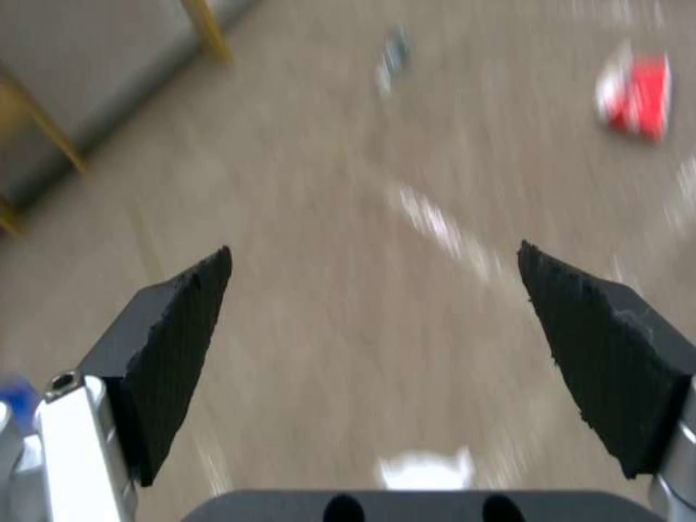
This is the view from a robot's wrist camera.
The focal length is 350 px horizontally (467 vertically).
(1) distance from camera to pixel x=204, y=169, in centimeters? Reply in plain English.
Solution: Approximately 124.4 centimetres.
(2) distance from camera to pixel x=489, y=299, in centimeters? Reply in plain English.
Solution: Approximately 60.3 centimetres.
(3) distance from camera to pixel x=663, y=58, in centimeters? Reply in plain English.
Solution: Approximately 71.3 centimetres.
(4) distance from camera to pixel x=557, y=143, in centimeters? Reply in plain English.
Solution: Approximately 71.0 centimetres.
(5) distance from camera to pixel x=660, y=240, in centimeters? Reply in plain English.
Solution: Approximately 54.2 centimetres.
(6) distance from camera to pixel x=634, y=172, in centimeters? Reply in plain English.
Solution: Approximately 61.4 centimetres.
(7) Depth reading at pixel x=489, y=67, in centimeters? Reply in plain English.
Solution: About 91.5 centimetres from the camera.
